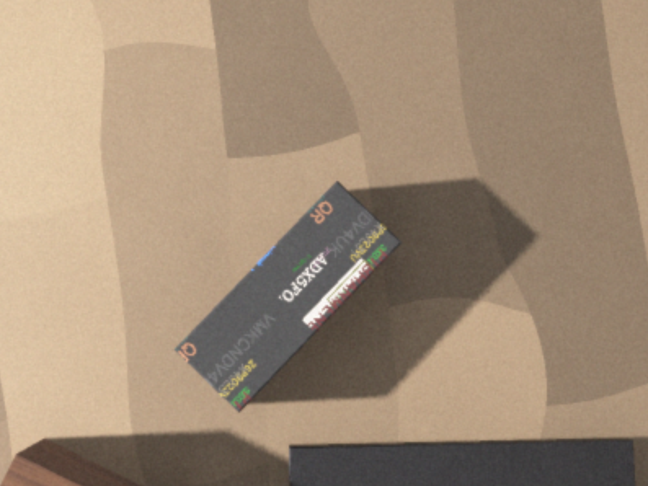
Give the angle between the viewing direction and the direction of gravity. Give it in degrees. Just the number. 5
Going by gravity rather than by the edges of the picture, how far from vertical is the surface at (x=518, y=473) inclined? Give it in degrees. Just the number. 90
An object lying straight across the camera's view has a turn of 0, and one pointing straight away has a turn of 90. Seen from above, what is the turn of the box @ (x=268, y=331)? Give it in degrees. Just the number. 46
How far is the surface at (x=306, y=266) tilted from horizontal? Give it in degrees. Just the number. 0
